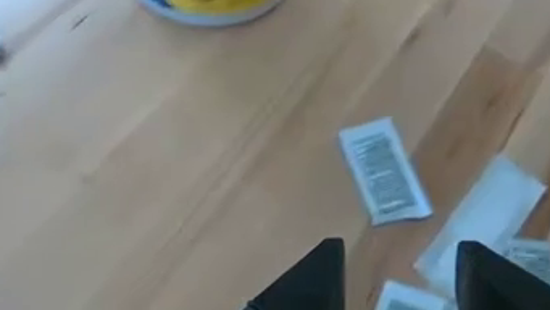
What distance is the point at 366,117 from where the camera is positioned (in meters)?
0.304

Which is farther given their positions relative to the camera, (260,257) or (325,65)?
(325,65)

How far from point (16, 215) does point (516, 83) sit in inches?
11.49

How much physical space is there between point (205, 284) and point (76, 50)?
16.3 cm

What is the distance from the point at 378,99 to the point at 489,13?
0.110 metres

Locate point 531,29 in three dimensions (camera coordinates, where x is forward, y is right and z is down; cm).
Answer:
(33.4, 17.3, -8.5)

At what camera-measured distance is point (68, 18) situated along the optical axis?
13.46 inches

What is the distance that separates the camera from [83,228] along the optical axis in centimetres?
27.7

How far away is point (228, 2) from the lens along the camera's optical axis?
0.316 m

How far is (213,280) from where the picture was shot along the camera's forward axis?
10.33 inches

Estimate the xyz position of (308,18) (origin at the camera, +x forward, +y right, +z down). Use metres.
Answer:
(0.340, 0.023, -0.087)

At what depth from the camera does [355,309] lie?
0.252m

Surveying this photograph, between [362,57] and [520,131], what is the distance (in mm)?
107

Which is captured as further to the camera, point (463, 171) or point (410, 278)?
point (463, 171)

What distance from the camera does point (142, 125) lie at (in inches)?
12.00

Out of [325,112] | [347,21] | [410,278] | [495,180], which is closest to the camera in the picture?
[410,278]

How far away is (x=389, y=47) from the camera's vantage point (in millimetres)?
328

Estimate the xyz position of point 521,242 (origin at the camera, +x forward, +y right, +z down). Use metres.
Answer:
(0.263, 0.132, 0.047)

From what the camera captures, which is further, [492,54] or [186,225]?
[492,54]

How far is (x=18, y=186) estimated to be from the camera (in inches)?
11.38

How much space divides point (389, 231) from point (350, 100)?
0.276ft

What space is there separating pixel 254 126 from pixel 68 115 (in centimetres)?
10.1

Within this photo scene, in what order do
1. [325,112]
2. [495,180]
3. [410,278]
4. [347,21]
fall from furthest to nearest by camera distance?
[347,21]
[325,112]
[495,180]
[410,278]
